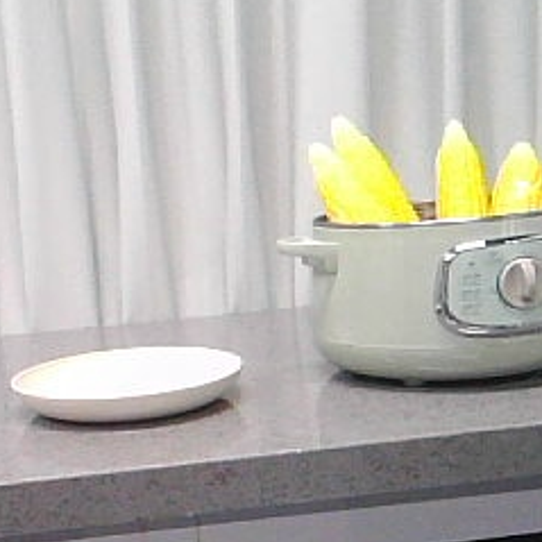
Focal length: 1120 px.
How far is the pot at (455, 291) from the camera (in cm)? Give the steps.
True size ≈ 12.3 cm
Opposite edges: (448, 220), (464, 378)
Apparent size = √((464 - 448)² + (378 - 220)²) = 159 px
Depth = focal length · true size / apparent size = 1120 · 12.3 / 159 = 86.6 cm
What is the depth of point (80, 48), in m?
1.308
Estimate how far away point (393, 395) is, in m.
0.894
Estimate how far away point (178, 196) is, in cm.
136.0
